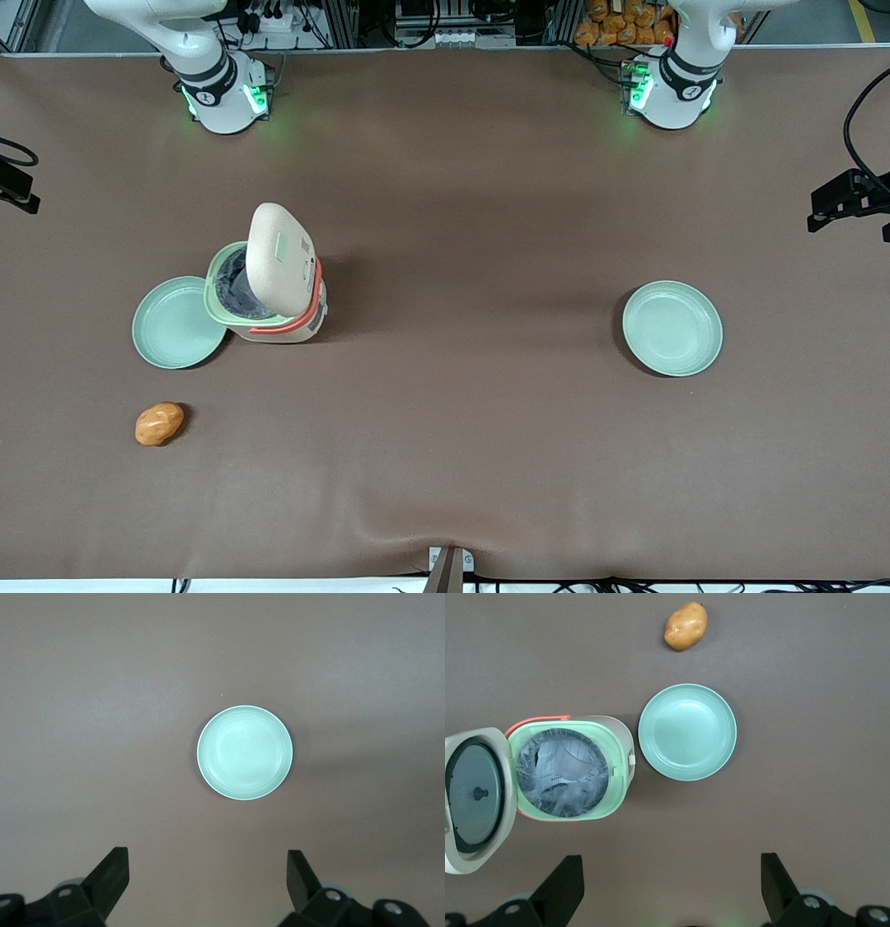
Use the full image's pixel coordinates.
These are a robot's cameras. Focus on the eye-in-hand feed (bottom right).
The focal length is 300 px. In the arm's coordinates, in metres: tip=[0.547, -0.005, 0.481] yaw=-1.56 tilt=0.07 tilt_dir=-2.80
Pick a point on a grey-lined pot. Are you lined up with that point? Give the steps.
Grey-lined pot: at (566, 774)
Going straight down, the gripper lands at: (684, 727)
Error right in the image: about -0.176 m
Error up in the image: about -0.041 m
Image right, in the arm's axes = (cos(yaw), sin(yaw)) = (cos(-1.56), sin(-1.56)) = (0.011, -1.000)
Image up, in the arm's axes = (-sin(yaw), cos(yaw)) = (1.000, 0.011)
Move = error right * image right + error up * image up = -0.176 * (0.011, -1.000) + (-0.041) * (1.000, 0.011) = (-0.043, 0.176) m
Goal = tip + move = (0.547, -0.005) + (-0.043, 0.176) = (0.504, 0.171) m
Distance to move = sqrt((-0.043)^2 + 0.176^2) = 0.181 m
Lined up (within 0.02 m)? 0.181 >= 0.02, so no
